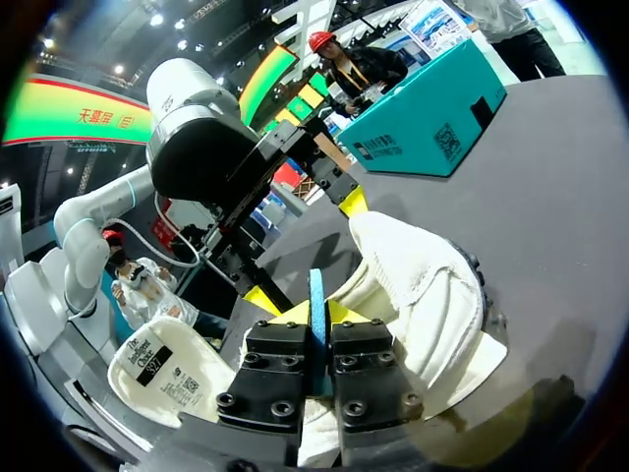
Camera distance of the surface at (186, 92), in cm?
14.6 cm.
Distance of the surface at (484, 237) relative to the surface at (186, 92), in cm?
32.2 cm.
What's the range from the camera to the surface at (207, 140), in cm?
11.2 cm.
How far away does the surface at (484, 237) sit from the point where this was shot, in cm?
14.9 cm.
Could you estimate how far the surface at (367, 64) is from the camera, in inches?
42.4 in.
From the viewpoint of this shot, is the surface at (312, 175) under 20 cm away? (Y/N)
Y.
